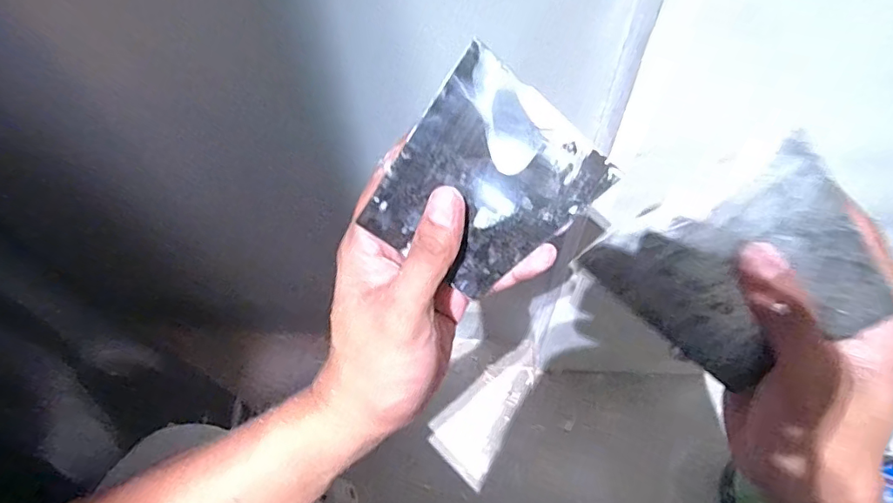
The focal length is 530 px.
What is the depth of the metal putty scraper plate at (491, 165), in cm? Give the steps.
Opposite edges: (560, 112), (447, 281)
True span ≈ 9.8 cm
Apparent span = √((560 - 447)² + (281 - 112)²) = 203 px
Depth = focal length · true span / apparent span = 530 · 9.8 / 203 = 25.6 cm
